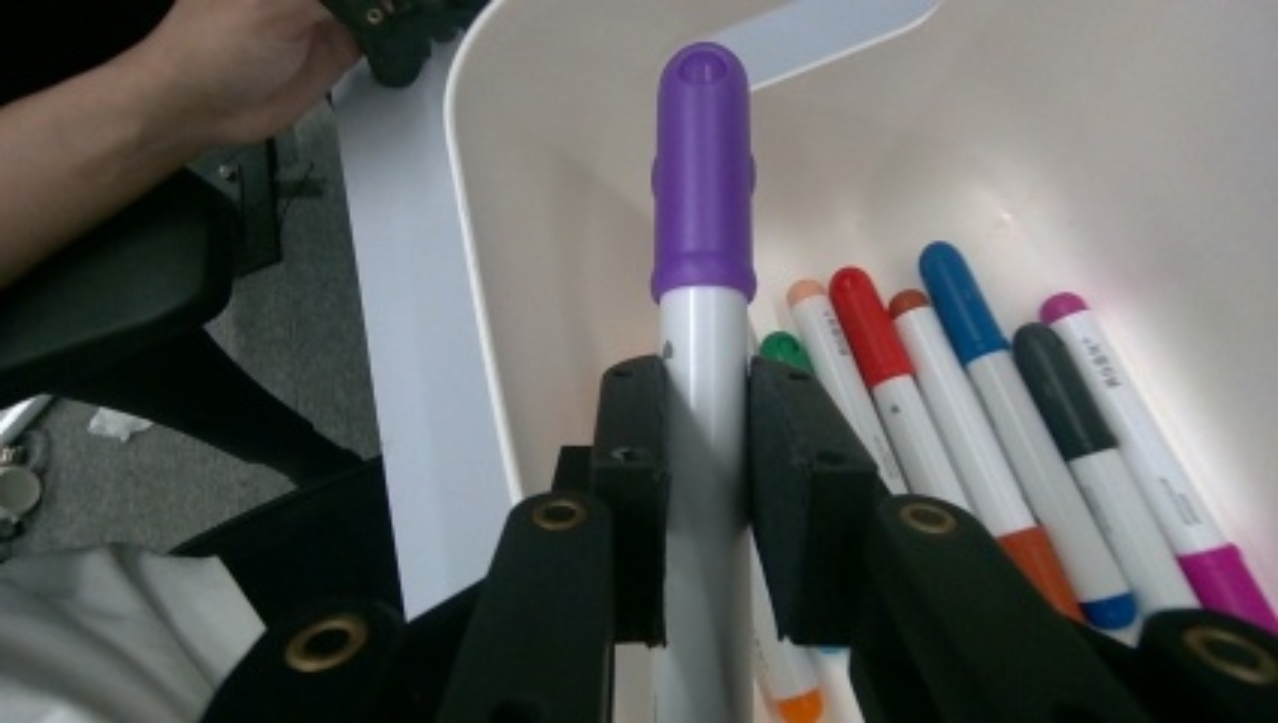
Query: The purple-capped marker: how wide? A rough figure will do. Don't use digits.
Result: Two centimetres
